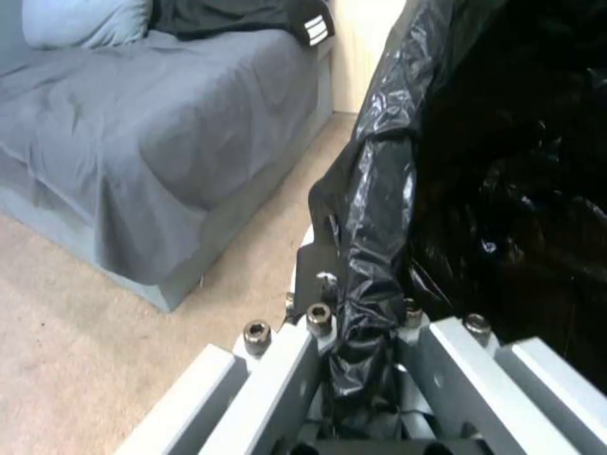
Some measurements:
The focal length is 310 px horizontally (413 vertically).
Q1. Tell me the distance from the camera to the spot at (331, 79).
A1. 102.6cm.

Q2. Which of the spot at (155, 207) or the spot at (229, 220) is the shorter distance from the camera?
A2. The spot at (155, 207).

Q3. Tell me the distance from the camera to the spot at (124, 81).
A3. 66.0cm.

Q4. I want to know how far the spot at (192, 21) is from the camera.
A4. 85.6cm.

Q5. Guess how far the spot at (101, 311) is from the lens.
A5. 67.0cm.

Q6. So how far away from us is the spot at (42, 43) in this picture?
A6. 105.0cm.

